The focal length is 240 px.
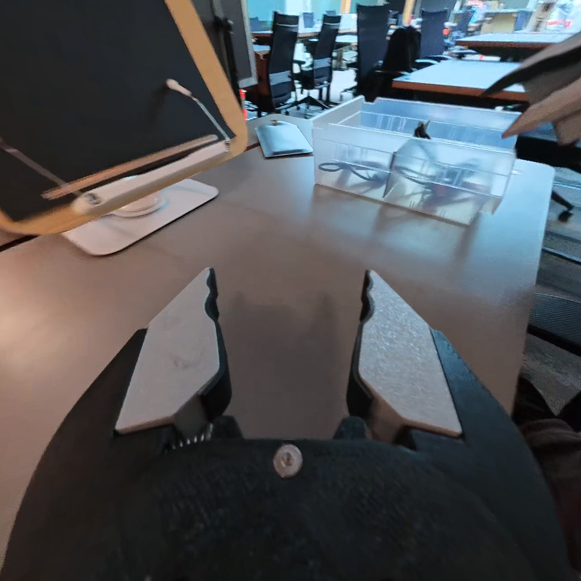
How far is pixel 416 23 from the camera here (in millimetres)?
4035

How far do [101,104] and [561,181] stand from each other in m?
3.218

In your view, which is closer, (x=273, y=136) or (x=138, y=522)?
(x=138, y=522)

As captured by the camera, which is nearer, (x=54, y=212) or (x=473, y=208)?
(x=54, y=212)

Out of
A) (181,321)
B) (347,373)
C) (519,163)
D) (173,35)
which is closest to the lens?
(181,321)

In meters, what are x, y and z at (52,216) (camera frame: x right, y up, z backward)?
(-0.229, 0.071, -0.234)

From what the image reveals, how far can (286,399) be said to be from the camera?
0.202 metres

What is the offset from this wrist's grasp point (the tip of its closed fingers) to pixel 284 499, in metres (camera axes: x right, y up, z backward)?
(-0.001, -0.053, 0.108)

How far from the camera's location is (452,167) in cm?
32.4

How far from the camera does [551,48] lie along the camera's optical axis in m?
0.264

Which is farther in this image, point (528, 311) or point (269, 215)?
point (269, 215)

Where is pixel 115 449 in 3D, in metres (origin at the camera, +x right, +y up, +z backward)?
(-0.039, -0.036, -0.055)

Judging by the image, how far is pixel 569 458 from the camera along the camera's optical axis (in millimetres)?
249

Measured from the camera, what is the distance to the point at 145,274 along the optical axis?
30.3 cm

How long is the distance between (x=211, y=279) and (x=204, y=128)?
318 millimetres

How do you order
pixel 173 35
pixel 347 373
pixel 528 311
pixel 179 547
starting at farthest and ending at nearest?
pixel 173 35 > pixel 528 311 > pixel 347 373 > pixel 179 547

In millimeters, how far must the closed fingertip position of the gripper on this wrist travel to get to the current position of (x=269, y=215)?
264

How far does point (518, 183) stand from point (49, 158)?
0.694 meters

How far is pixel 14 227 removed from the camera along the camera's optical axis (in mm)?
218

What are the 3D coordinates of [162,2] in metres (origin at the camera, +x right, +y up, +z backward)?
(-0.159, 0.356, -0.301)

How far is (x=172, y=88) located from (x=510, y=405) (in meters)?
0.488

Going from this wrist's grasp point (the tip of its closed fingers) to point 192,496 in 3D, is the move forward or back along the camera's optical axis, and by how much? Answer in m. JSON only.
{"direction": "back", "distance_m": 0.108}

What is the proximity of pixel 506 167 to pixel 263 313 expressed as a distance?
0.338m

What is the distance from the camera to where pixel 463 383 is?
70 millimetres

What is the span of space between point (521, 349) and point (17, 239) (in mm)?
642

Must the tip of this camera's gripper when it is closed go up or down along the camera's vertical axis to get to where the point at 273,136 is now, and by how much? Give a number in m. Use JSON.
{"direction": "up", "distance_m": 0.374}

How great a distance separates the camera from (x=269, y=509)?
4.3 centimetres
